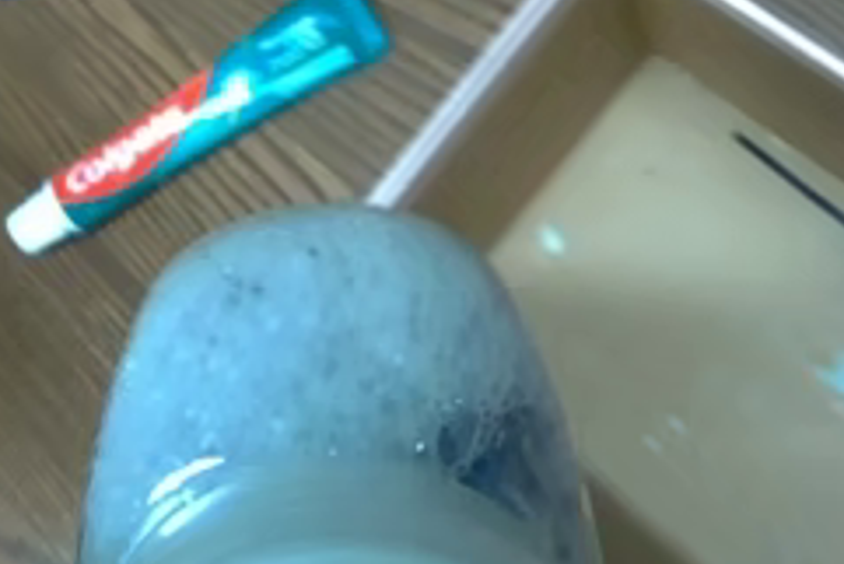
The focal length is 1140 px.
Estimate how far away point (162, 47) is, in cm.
41.1
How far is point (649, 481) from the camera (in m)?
0.329
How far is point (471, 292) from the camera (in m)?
0.107
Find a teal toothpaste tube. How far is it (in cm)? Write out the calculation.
Location: (320, 40)
Edge pixels: (43, 250), (365, 2)
Span in the image = √((365 − 43)² + (250 − 2)²) = 406 px
Physical span ≈ 14.2 cm
Depth = focal length × physical span ÷ span in the image = 1140 × 14.2 ÷ 406 = 39.9 cm
